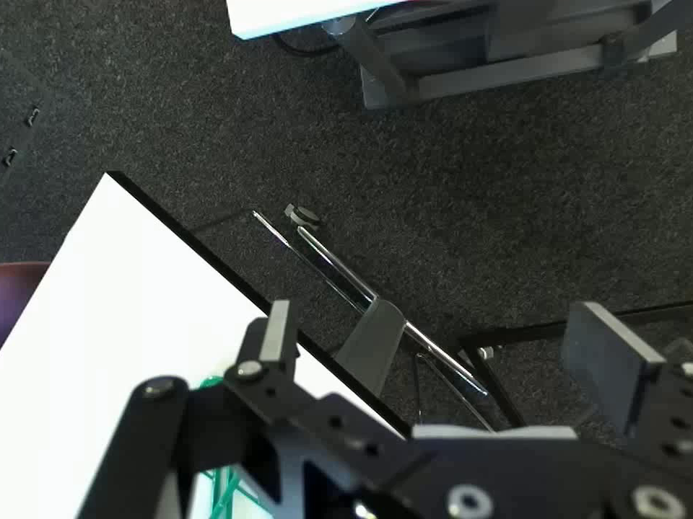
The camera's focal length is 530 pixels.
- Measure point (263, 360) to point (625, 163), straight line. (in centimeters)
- About 120.5cm, straight-line.
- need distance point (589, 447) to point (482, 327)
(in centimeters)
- That's roughly 120.5cm.
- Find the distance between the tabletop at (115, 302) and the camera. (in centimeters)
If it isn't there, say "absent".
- I'd estimate 55.1cm.
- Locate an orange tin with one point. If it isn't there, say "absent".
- absent
